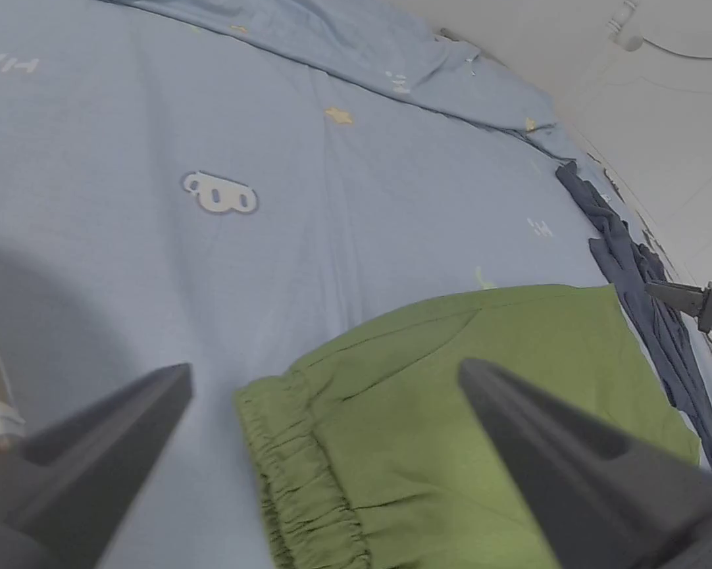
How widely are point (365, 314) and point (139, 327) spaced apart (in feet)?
0.422

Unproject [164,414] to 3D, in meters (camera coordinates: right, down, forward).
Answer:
(-0.052, 0.039, 0.087)

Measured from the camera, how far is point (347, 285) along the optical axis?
0.222 metres

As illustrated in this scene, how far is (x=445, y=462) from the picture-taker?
166mm

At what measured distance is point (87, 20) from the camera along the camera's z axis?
0.216 meters

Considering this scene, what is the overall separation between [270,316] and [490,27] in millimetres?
1715

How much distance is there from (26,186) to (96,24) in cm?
24.0

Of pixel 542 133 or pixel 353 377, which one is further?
pixel 542 133

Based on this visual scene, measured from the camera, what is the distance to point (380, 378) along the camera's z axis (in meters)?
0.176

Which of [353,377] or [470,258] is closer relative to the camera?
[353,377]

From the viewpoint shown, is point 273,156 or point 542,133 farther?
point 542,133

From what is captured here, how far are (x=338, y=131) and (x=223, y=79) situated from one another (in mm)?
127

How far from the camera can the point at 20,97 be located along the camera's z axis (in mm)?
148

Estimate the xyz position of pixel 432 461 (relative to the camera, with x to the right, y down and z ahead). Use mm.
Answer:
(37, 87, 163)

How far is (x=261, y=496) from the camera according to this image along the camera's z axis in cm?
13.3

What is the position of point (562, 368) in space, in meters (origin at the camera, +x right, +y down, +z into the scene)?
(0.171, 0.077, 0.268)

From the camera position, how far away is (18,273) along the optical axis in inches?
4.70

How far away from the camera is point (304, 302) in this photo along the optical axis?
0.199 m

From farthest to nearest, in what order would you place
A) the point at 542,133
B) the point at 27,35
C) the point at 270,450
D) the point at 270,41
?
the point at 542,133 > the point at 270,41 > the point at 27,35 > the point at 270,450

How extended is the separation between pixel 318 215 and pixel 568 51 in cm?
147.6

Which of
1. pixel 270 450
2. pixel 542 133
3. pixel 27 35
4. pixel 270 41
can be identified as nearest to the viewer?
pixel 270 450

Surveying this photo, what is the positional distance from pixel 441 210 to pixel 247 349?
23.7 cm

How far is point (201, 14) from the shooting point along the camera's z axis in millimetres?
303
